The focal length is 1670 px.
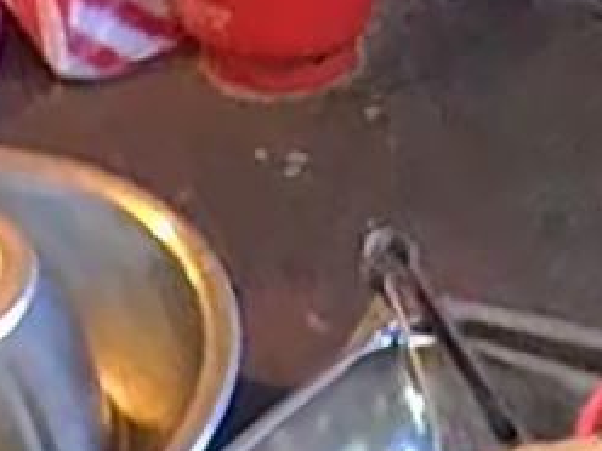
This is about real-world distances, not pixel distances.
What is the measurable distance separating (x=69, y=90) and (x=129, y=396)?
147.7cm

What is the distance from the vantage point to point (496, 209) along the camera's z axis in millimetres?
2192

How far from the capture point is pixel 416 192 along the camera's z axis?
226.6 cm

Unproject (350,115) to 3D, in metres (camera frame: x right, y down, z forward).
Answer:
(0.068, -0.151, 2.288)

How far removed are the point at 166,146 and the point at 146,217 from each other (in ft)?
4.775

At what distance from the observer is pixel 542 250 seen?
7.088 feet

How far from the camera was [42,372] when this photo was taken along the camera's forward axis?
32.54 inches

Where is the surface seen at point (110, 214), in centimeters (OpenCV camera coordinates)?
(-10.1, -0.6, 89.3)

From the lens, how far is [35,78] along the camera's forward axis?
7.673ft

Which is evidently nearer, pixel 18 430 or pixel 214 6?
pixel 18 430

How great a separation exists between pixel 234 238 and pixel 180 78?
23.5 centimetres

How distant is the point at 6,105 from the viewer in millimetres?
2323

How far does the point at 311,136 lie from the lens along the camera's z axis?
91.36 inches

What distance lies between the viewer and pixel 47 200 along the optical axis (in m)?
0.896

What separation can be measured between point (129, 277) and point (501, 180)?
132.9 centimetres

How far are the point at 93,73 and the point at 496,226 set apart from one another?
1.992ft

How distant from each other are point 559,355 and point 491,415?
0.061 metres

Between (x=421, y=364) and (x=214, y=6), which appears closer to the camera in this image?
(x=421, y=364)

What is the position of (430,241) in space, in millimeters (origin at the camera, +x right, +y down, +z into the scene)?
(177, 21, 2265)

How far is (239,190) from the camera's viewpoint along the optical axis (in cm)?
234.2
